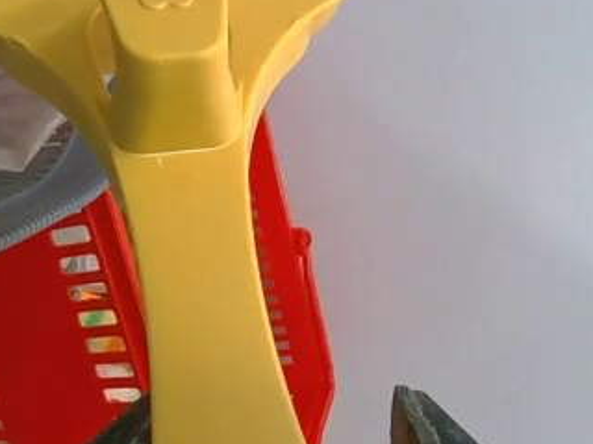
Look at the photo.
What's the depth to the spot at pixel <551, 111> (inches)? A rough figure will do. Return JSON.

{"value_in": 26}

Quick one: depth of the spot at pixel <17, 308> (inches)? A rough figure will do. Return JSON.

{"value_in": 17}

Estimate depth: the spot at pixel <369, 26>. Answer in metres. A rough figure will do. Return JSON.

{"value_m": 0.65}

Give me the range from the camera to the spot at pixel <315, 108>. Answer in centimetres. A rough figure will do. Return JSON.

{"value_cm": 68}

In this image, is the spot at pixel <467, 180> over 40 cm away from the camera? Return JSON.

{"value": true}

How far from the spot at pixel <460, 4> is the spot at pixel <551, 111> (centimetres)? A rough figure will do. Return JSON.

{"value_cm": 11}

